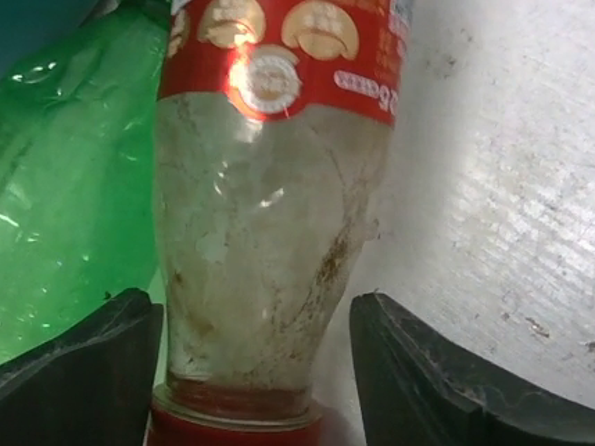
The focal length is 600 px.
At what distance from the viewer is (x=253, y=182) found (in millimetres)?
118

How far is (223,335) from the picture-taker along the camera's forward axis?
123mm

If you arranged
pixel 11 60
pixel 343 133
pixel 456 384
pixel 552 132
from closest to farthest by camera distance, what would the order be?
pixel 456 384 < pixel 343 133 < pixel 552 132 < pixel 11 60

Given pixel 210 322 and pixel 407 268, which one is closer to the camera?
pixel 210 322

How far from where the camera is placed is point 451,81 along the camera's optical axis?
155 millimetres

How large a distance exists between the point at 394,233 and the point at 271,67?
0.059m

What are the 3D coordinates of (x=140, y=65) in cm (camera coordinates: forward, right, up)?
(16.4, -4.3, 4.3)

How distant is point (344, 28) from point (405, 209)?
5.4cm

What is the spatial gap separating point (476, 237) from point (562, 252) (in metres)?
0.019

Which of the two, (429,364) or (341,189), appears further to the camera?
(341,189)

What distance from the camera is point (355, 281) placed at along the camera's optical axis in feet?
0.514

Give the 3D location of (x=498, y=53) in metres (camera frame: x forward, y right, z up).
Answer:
(0.151, 0.049, 0.042)

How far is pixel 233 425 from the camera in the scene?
0.401 feet

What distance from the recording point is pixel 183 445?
122 mm

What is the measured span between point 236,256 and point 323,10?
5.1cm

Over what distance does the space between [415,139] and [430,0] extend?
0.038m

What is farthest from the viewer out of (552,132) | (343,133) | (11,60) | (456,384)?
(11,60)

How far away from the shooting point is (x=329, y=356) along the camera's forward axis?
15.6 centimetres

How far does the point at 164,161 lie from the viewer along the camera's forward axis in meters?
0.126

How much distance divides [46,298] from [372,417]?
0.272ft

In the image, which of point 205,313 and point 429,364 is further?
point 205,313

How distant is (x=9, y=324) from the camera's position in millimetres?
141

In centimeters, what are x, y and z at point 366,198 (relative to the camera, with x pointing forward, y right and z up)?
(12.9, 1.5, 0.5)
